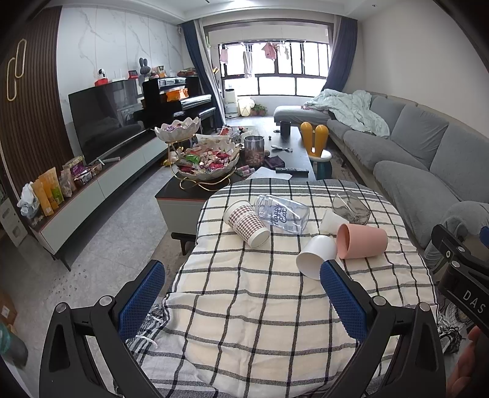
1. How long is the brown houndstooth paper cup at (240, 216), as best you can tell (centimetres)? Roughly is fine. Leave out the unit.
11
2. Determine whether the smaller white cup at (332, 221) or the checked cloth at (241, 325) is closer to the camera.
checked cloth
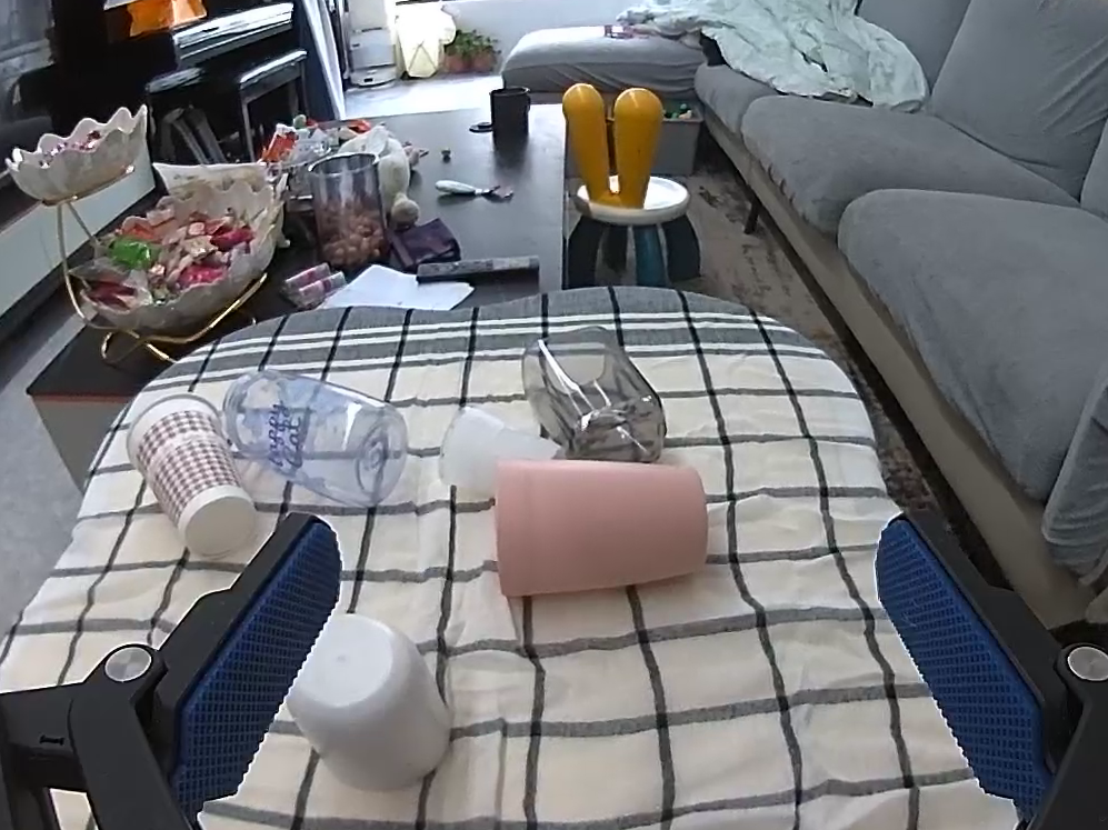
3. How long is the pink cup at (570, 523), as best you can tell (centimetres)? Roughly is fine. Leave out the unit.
10
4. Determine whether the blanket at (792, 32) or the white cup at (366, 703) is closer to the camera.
white cup
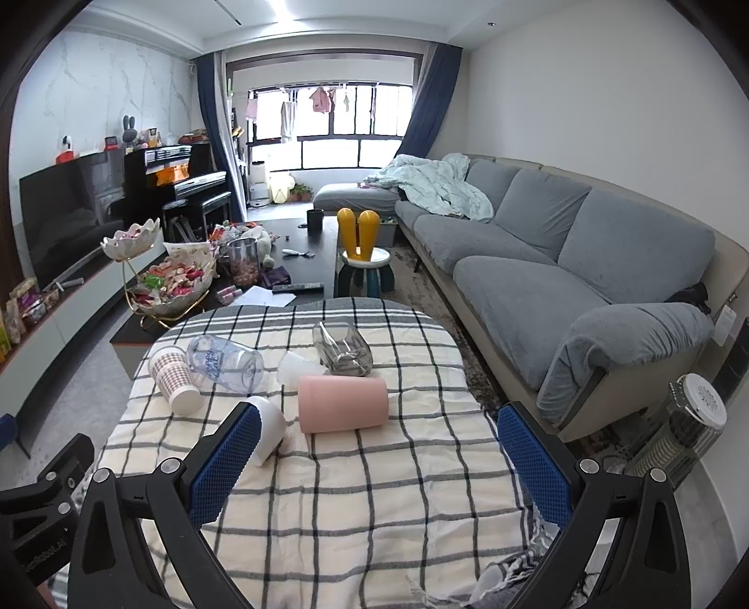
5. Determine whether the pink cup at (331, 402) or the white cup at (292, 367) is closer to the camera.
pink cup
